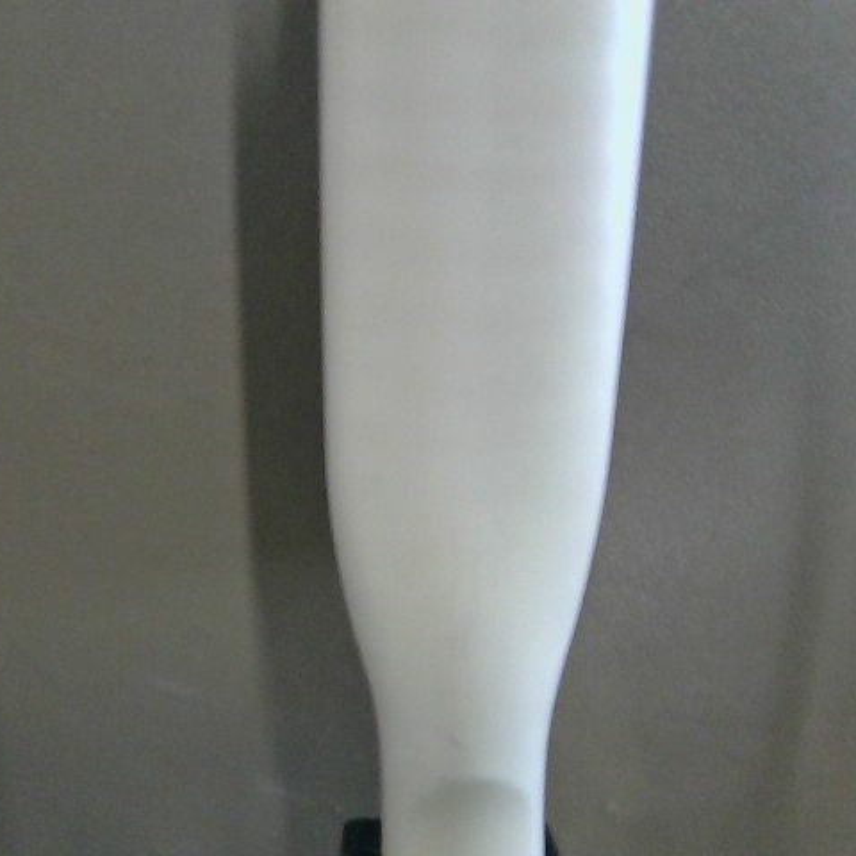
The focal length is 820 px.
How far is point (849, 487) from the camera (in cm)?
16.9
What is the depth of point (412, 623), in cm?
12.1
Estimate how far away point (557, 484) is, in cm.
12.2
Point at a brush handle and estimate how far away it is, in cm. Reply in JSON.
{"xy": [482, 120], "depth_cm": 11.7}
